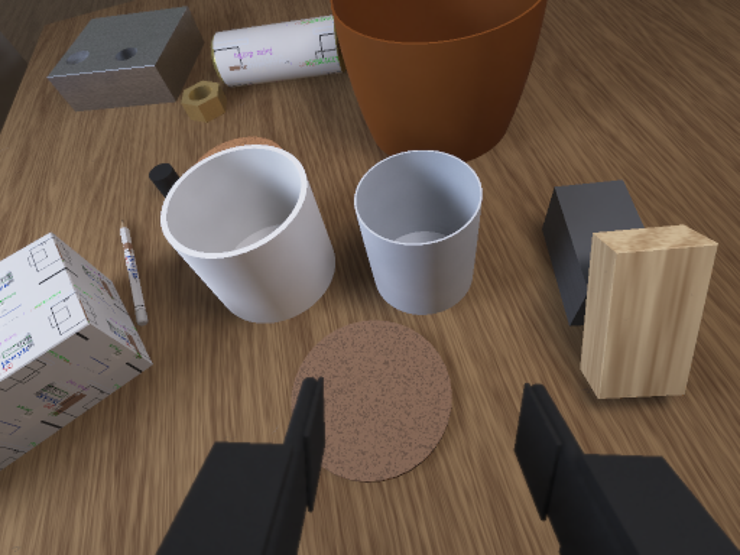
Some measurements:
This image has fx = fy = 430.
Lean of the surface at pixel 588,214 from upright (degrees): 90
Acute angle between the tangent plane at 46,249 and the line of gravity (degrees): 89
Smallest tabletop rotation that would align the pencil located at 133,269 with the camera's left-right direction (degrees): 64
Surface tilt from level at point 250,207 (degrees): 90
